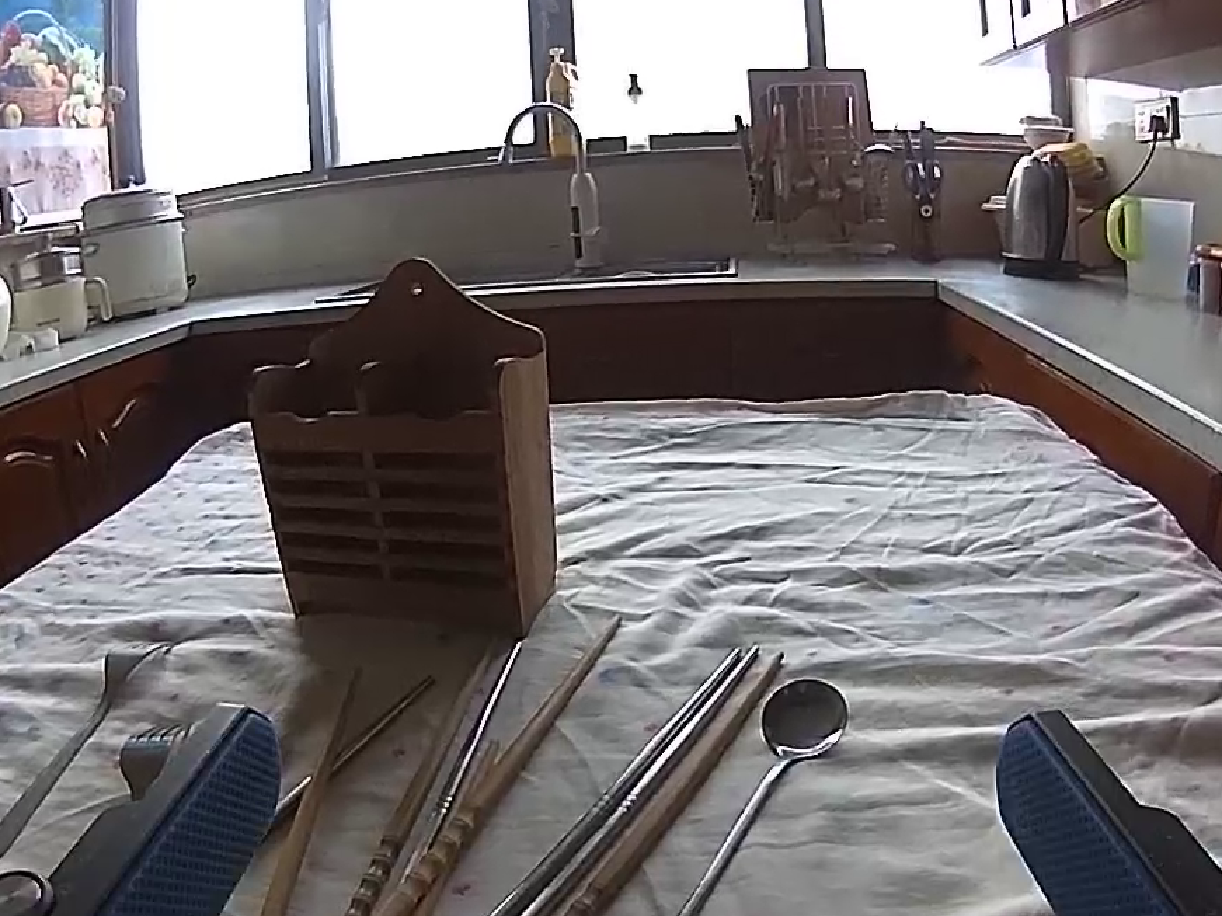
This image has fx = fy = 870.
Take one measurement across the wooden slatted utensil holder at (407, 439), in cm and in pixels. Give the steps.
True span ≈ 19.0 cm
Opposite edges: (392, 269), (409, 618)
Span in the image = sqrt((409 - 392)^2 + (618 - 269)^2) = 349 px
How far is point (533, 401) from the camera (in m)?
0.43
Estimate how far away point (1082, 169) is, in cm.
159.9
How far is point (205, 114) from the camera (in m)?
2.18
